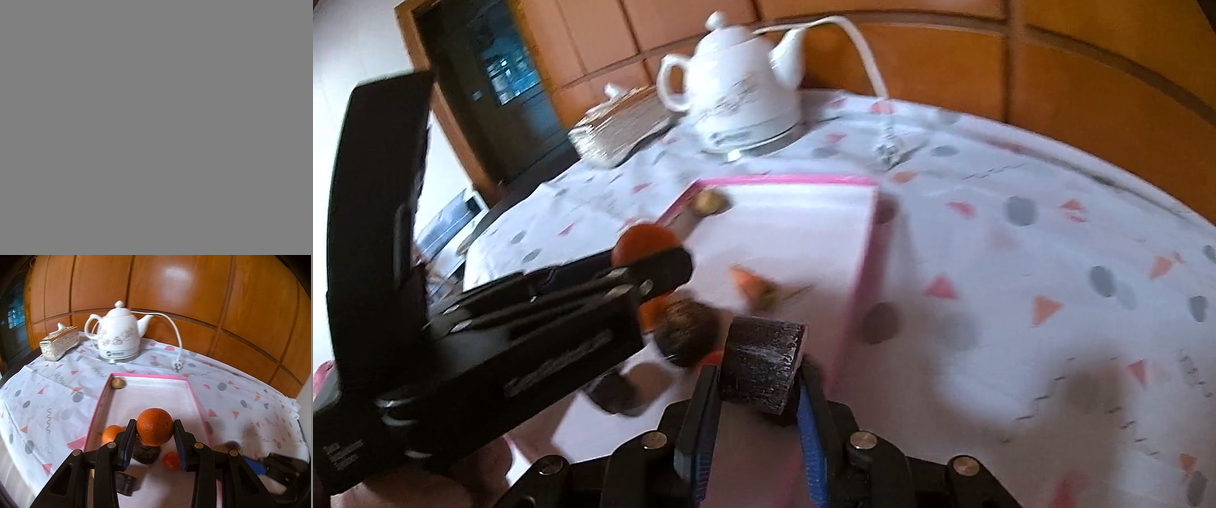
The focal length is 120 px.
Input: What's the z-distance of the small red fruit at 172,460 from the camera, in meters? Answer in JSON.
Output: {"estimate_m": 0.144}
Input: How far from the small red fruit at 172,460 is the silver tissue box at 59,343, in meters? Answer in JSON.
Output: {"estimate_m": 0.529}
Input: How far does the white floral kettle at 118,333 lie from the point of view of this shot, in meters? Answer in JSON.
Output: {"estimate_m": 0.308}
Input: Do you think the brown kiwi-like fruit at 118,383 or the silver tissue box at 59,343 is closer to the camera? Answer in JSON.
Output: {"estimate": "brown kiwi-like fruit"}
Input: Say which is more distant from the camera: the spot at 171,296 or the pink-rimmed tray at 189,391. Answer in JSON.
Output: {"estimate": "spot at 171,296"}
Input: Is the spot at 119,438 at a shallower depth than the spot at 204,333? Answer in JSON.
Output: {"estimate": true}
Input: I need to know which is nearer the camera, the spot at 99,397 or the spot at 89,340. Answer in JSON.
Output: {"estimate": "spot at 99,397"}
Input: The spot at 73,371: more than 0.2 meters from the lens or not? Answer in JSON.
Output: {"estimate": true}
